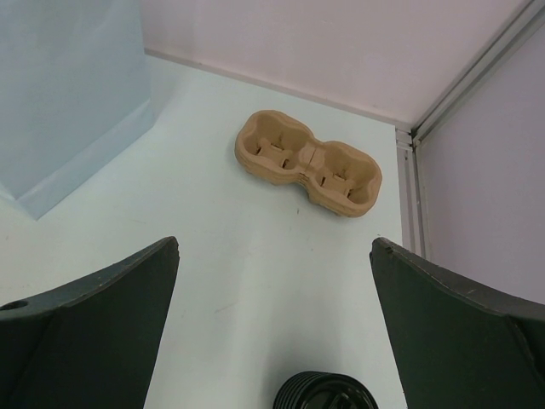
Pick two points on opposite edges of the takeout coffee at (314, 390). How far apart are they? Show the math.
True size ≈ 9.7 cm
Endpoints: (278, 390), (369, 390)
Apparent size = 369 − 278 = 91 px
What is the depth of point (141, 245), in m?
0.418
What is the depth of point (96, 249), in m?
0.403
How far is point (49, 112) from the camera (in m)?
0.323
